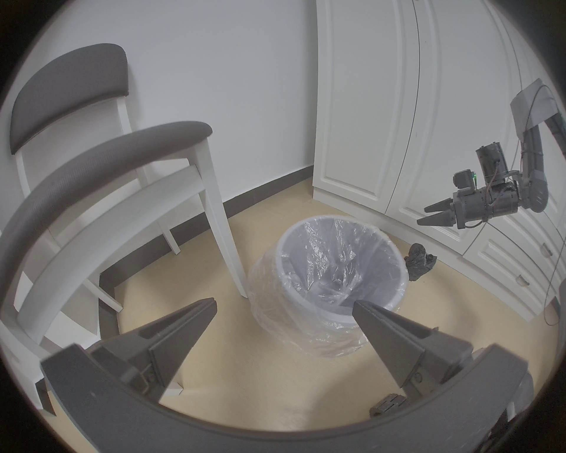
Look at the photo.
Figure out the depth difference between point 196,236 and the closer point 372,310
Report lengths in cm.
57.4

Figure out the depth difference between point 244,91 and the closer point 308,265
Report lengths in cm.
19.6

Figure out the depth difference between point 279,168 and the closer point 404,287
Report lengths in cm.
68.7

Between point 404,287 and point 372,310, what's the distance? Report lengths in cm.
18.8

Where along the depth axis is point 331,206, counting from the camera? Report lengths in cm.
81.5

